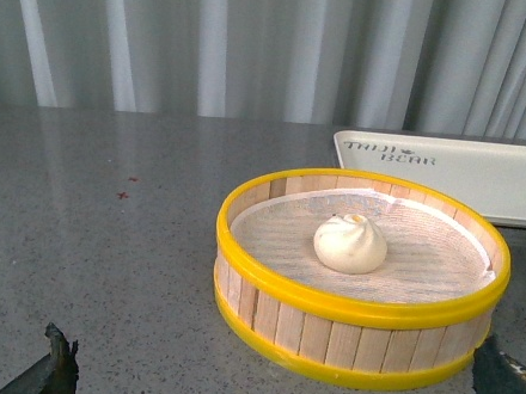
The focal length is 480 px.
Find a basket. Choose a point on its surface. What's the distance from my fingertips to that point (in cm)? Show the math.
Where the fingertips would meet: pixel (269, 363), depth ≈ 10.2 cm
Basket: pixel (341, 339), depth ≈ 29.4 cm
Forward = object depth - fingertip depth = 29.4 - 10.2 = 19.2 cm
Right of the fingertips ≈ 6.1 cm
Down from the fingertips ≈ 2.6 cm
Total distance = √(forward² + right² + down²) = √(19.2² + 6.1² + 2.6²) = 20.3 cm
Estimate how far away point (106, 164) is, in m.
0.615
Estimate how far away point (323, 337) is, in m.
0.298
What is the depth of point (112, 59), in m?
0.771
